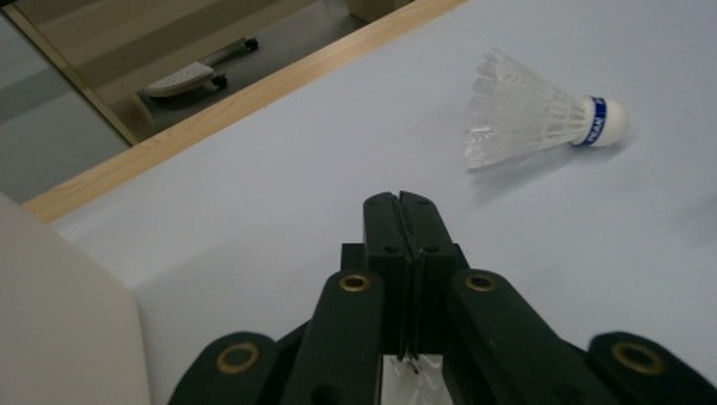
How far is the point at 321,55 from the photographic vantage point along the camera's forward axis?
1.329 ft

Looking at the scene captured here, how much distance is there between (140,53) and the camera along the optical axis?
1.133m

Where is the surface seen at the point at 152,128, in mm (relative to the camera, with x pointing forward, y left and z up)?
(1581, 887, 319)

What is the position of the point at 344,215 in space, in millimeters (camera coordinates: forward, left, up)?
(219, 8, -8)

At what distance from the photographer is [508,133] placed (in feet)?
0.592

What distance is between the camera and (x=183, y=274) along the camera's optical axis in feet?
0.725

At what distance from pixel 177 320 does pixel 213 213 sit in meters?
0.076

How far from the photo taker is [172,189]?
27.9 centimetres

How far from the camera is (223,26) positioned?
3.969ft

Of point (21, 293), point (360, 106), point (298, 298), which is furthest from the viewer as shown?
point (360, 106)

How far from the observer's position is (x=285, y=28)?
2006 millimetres

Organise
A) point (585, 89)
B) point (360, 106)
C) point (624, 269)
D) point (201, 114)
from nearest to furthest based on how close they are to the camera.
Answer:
point (624, 269) → point (585, 89) → point (360, 106) → point (201, 114)

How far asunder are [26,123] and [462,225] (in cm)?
134.4

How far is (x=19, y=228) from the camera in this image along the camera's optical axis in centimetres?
14.5

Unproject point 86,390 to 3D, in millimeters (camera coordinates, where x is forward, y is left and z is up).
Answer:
(130, 97, -67)

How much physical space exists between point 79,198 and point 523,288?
38.2 cm

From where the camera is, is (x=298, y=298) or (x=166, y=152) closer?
(x=298, y=298)

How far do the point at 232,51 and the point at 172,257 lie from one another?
1943 millimetres

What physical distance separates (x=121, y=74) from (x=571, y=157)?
4.318ft

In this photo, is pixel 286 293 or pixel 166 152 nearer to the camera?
pixel 286 293

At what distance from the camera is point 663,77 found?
0.224m

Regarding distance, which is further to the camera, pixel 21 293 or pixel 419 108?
pixel 419 108

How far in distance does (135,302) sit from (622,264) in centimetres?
24.3
